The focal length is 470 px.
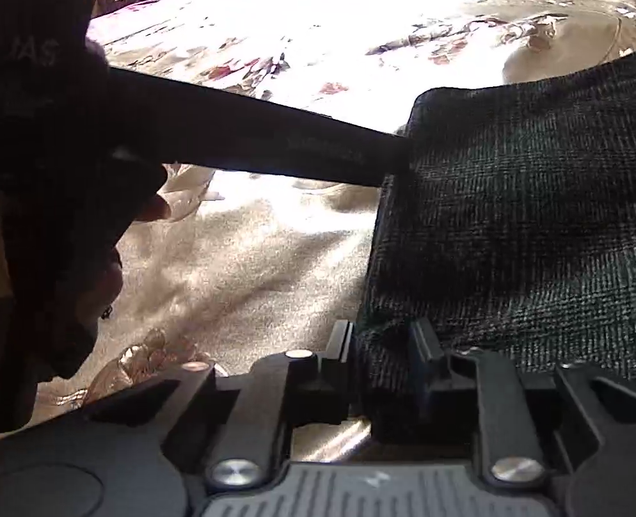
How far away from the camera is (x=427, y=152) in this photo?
227 mm

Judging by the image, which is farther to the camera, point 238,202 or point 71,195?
point 238,202

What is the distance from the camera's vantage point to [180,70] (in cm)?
57.8

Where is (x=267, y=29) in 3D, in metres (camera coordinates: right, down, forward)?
(-0.075, -0.309, 0.596)

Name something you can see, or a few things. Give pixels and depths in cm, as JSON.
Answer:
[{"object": "folded dark grey knit pants", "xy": [607, 225], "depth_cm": 16.0}]

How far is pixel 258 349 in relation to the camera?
22.2 cm

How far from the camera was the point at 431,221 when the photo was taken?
192 millimetres

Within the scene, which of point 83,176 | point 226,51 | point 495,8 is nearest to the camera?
point 83,176

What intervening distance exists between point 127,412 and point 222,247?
209mm

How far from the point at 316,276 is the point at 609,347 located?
0.149m

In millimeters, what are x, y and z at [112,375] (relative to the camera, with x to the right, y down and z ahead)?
(-114, 65, 242)

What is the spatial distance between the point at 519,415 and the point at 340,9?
61.7 centimetres

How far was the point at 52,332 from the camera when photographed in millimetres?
130

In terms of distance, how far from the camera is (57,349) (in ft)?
0.444

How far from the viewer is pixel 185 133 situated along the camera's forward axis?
0.361 feet

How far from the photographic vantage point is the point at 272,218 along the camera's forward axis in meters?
0.284

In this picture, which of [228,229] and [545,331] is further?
[228,229]

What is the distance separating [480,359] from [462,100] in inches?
7.53
